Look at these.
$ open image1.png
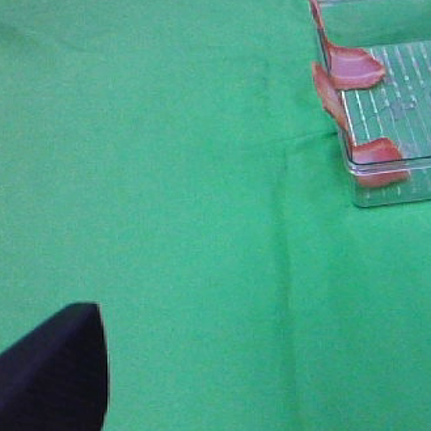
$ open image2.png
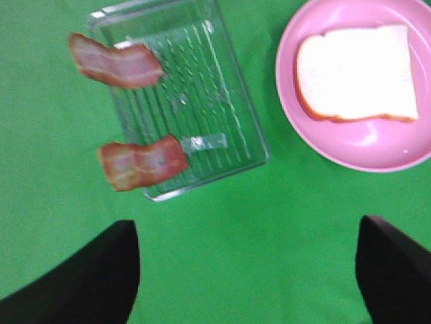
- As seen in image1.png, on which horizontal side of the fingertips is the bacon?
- right
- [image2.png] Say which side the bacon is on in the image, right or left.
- left
